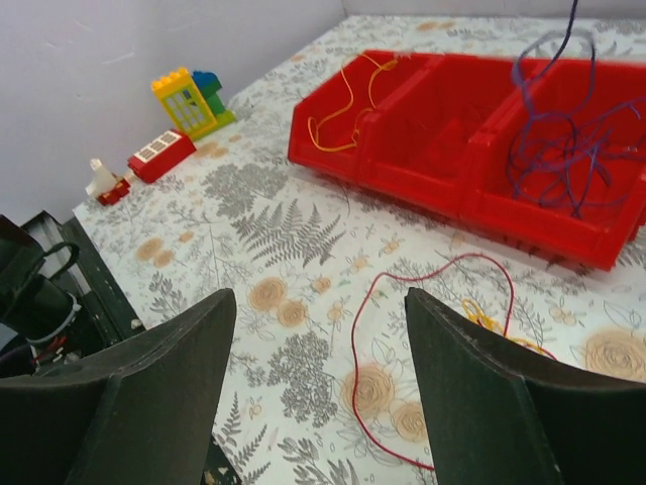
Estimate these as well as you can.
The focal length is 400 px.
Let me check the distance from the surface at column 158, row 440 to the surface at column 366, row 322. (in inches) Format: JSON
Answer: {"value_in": 11}
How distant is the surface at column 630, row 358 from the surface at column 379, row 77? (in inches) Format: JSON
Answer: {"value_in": 16}
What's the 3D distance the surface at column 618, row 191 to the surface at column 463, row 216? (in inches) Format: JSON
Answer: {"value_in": 5}
